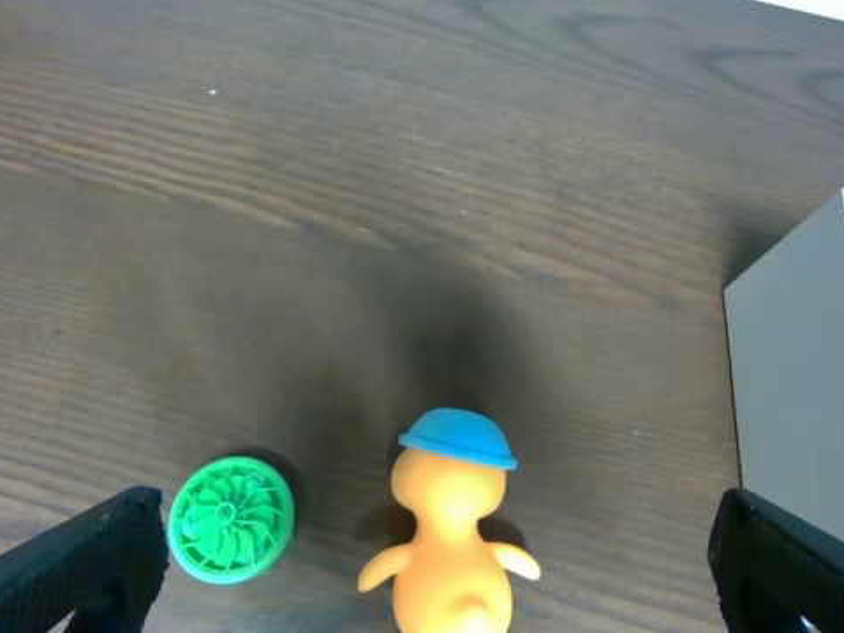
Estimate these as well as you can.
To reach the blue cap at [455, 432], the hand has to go right.
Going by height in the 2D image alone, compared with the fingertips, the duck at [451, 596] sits lower.
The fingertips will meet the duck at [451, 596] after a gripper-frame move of 0.009 meters right, 0.121 meters down and 0.079 meters forward.
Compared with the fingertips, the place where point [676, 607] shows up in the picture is lower.
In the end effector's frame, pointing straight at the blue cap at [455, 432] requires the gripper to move down.
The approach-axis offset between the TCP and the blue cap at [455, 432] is 0.132 meters.
